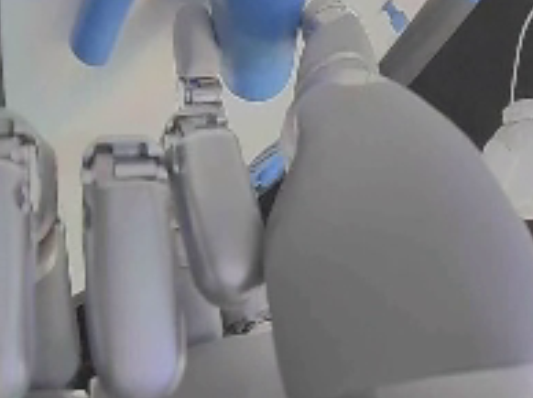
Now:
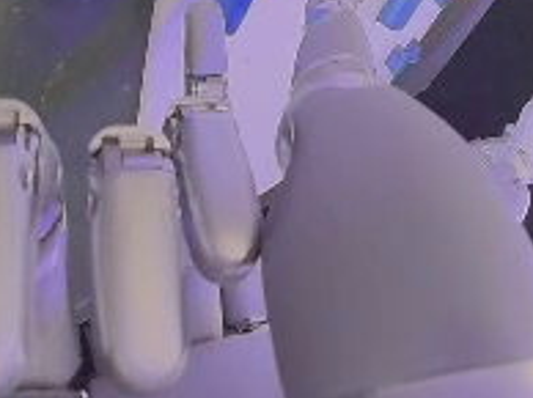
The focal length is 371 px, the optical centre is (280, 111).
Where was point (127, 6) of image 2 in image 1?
out of view
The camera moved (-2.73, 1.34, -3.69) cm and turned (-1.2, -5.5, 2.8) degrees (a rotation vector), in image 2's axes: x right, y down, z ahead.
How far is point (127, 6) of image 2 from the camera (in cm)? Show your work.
Match in image 1: out of view, so can't triangulate
Estimated depth ≈ 12.8 cm
